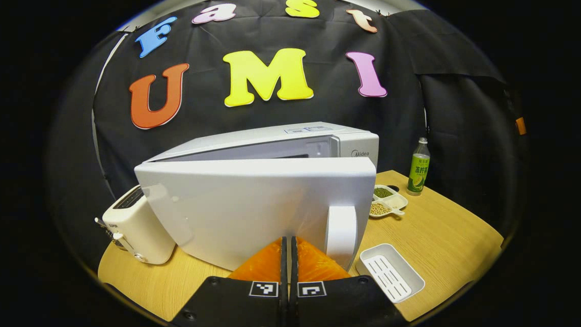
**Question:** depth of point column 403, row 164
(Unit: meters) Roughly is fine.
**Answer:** About 0.75 m

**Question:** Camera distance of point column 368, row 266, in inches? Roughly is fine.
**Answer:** About 8 in

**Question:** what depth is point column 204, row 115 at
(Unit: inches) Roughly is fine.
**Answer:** About 20 in

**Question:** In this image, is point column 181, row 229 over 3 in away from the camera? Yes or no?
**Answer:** Yes

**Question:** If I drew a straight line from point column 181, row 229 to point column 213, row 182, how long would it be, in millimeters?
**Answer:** About 138 mm

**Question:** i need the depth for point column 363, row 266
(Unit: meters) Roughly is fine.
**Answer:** About 0.19 m

